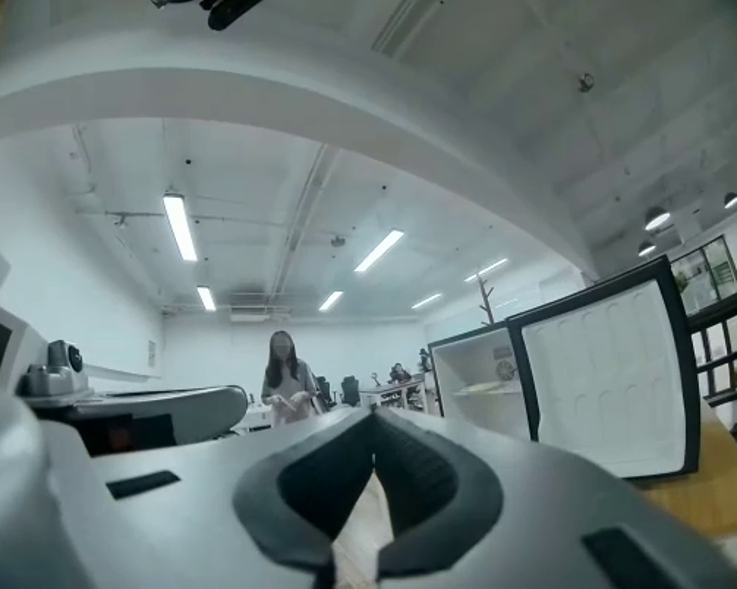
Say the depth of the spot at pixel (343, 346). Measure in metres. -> I'd say 5.611 metres.
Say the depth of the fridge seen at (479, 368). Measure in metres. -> I'd say 0.854 metres.
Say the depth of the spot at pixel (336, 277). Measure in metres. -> I'd say 5.209 metres.
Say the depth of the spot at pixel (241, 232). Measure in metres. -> I'd say 3.077 metres.
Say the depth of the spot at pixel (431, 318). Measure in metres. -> I'd say 6.151 metres.
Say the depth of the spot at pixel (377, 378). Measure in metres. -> I'd say 5.529 metres.
